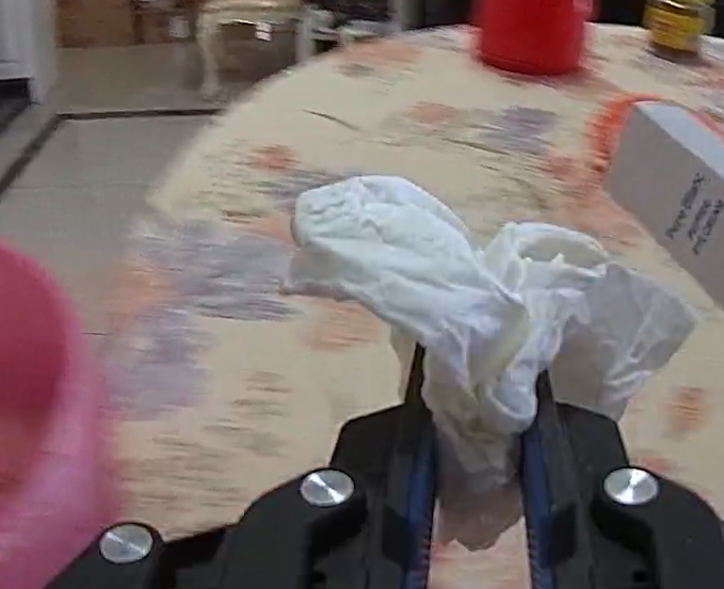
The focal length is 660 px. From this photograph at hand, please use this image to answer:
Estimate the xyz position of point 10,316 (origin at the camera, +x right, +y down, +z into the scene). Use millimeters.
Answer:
(-179, 17, 300)

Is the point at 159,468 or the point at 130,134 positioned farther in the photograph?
the point at 130,134

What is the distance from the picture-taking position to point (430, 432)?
0.10 meters

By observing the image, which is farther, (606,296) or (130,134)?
(130,134)

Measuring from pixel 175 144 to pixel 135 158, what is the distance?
184 millimetres

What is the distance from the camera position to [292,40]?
3.12m

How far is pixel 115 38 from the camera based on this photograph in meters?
3.65

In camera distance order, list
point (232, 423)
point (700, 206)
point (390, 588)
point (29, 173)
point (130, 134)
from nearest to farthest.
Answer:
1. point (390, 588)
2. point (700, 206)
3. point (232, 423)
4. point (29, 173)
5. point (130, 134)

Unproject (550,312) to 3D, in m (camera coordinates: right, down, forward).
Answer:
(0.030, 0.003, 0.102)

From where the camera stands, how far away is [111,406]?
0.27 meters

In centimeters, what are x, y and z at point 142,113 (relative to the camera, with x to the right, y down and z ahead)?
(-99.0, -75.5, 271.6)

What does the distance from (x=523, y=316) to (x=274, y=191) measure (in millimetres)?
355

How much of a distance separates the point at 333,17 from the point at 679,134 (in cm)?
241.4

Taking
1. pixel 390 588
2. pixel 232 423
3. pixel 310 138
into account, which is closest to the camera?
pixel 390 588

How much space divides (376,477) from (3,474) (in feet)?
0.75

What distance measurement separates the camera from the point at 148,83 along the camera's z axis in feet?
10.01

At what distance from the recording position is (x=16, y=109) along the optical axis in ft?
9.03

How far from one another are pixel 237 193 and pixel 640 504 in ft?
1.29

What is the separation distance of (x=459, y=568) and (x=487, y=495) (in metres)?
0.13

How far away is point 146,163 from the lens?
2302 mm

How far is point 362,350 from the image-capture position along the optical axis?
1.008 ft

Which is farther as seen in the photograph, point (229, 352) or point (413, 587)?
point (229, 352)

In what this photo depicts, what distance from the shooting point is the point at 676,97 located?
664 millimetres
